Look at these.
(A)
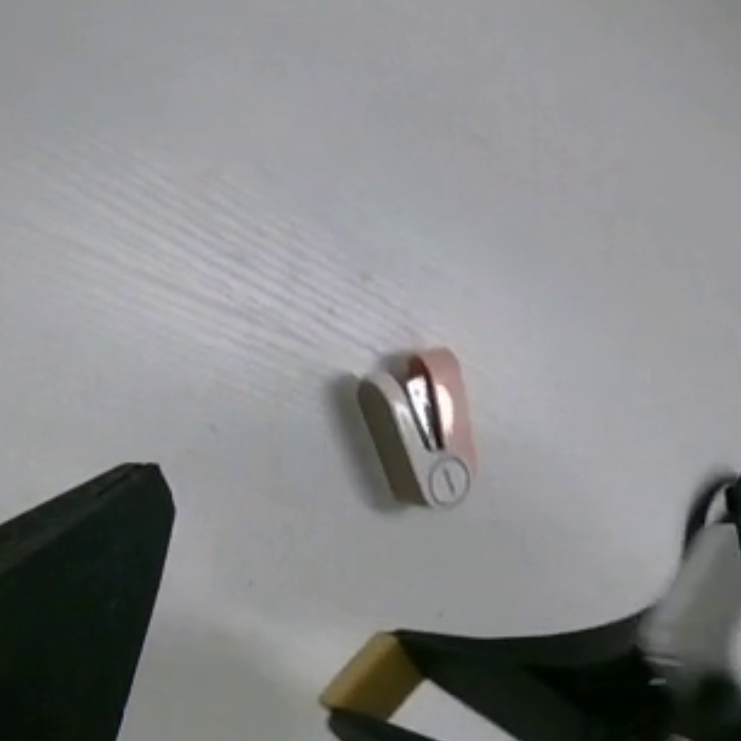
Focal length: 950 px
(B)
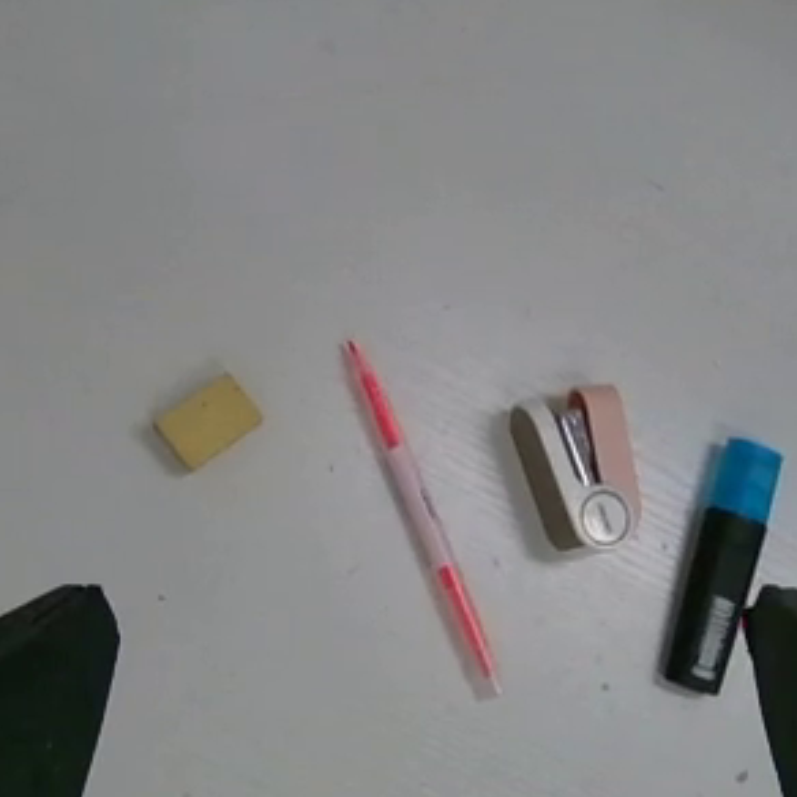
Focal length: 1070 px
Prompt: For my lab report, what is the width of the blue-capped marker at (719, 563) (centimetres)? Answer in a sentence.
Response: The blue-capped marker at (719, 563) measures 2.8 cm across.

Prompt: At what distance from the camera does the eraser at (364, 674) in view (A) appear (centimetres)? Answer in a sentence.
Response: The eraser at (364, 674) in view (A) sits 32.2 cm from the camera.

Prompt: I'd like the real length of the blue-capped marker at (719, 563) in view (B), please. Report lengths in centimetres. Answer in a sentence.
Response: Measured end to end, the blue-capped marker at (719, 563) in view (B) is approximately 10.5 cm.

